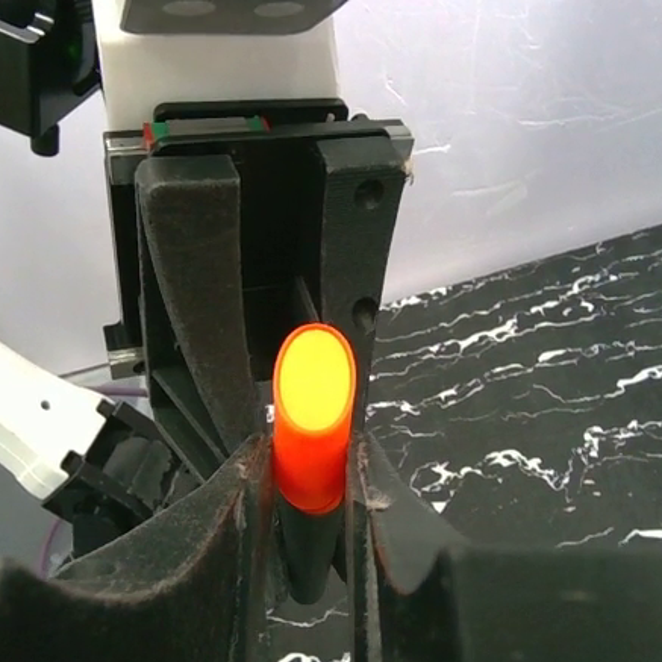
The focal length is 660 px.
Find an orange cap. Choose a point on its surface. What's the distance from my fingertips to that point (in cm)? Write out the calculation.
Where the fingertips would meet: at (305, 448), depth: about 14.9 cm
Orange cap: at (314, 377), depth: about 12.4 cm
Forward = object depth - fingertip depth = 12.4 - 14.9 = -2.5 cm
Right of the fingertips: about 0.3 cm
Down from the fingertips: about -1.6 cm
Straight-line distance = sqrt(forward^2 + right^2 + down^2) = sqrt((-2.5)^2 + 0.3^2 + (-1.6)^2) = 3.0 cm
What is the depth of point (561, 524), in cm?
46.8
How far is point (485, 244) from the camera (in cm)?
72.3
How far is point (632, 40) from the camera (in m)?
0.614
